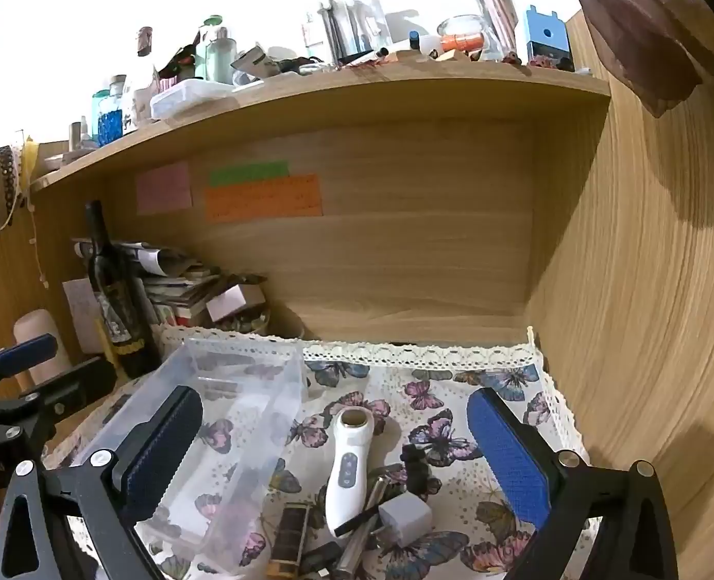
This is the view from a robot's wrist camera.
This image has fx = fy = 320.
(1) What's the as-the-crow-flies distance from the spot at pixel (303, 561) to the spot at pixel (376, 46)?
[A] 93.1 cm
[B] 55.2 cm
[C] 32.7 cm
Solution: [B]
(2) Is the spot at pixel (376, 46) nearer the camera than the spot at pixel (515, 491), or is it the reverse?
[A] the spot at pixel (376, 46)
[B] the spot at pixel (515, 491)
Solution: [B]
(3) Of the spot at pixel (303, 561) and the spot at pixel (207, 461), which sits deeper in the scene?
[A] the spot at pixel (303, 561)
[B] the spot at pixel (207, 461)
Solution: [B]
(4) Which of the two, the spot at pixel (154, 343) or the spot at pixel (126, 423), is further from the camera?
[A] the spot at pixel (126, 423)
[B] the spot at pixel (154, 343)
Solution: [B]
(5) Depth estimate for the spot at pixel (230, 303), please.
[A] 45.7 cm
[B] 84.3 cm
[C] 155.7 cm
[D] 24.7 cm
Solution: [A]
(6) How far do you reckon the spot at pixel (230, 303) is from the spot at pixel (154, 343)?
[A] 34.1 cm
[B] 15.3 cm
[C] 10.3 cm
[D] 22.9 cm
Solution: [B]
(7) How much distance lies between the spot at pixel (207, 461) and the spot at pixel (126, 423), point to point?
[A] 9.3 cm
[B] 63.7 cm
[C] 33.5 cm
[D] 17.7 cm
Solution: [A]
